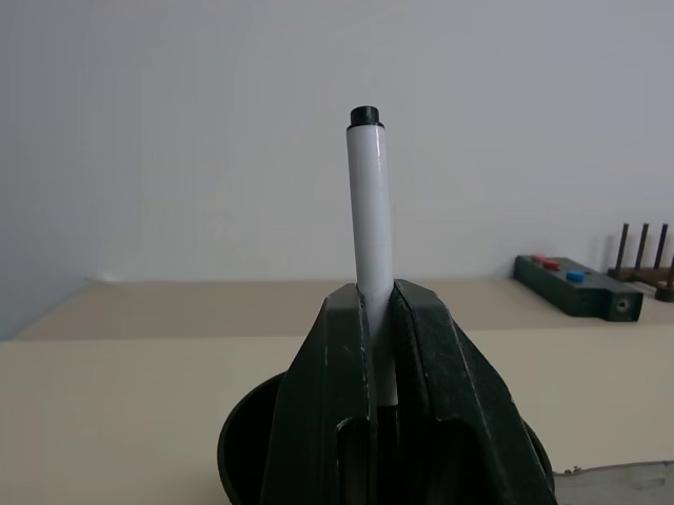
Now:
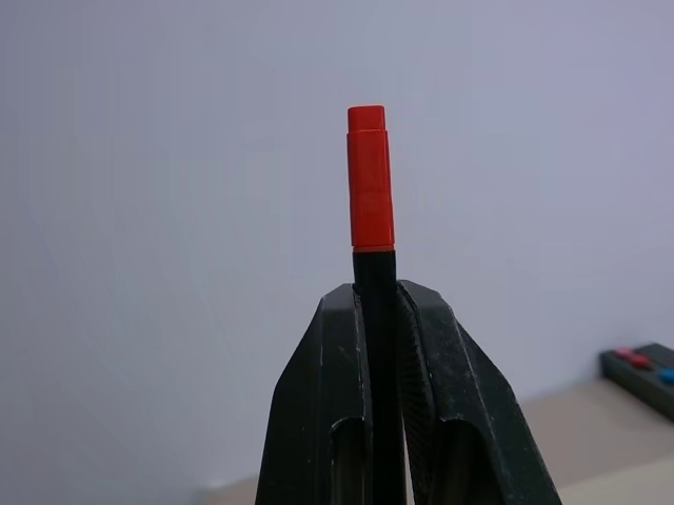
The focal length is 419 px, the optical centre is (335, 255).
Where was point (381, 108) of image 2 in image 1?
moved
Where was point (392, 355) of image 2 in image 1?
on the gripper
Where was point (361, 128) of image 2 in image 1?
moved
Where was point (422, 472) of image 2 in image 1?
on the gripper
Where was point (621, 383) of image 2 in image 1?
[529, 281]
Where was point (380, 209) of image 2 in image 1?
moved
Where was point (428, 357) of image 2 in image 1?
on the gripper
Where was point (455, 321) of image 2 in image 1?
on the gripper
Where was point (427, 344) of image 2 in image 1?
on the gripper
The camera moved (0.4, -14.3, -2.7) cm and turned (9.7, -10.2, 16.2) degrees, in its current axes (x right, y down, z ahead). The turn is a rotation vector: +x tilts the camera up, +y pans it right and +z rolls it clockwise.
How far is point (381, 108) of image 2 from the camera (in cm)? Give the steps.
In image 1: it moved, so can't triangulate
Depth ≈ 10.1 cm
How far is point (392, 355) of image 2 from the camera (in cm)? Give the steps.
In image 1: it moves with the camera, so can't triangulate
Depth ≈ 9.0 cm
